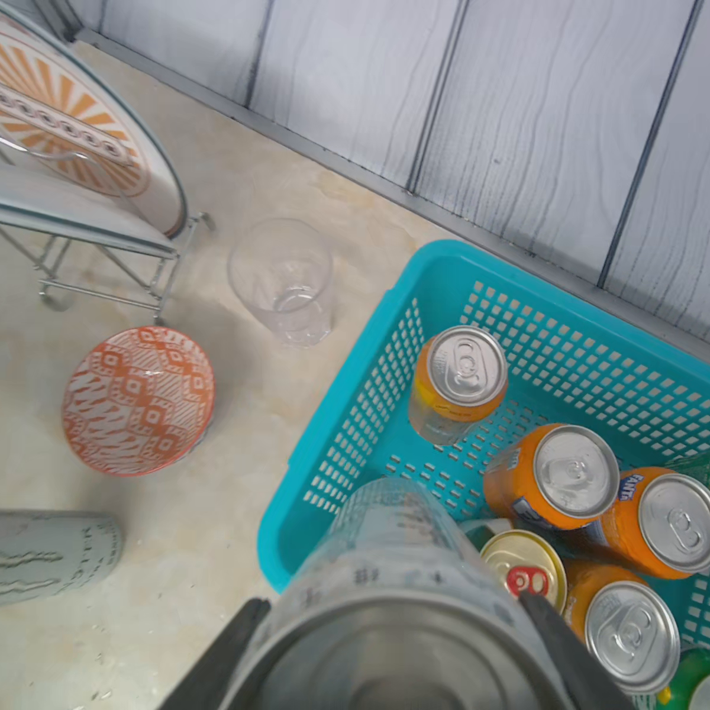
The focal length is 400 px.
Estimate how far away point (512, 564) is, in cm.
23.4
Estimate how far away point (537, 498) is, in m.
0.251
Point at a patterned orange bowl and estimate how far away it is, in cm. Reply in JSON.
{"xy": [138, 407], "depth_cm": 34.8}
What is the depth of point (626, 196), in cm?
33.0
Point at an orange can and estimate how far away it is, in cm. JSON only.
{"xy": [552, 479], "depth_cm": 24.9}
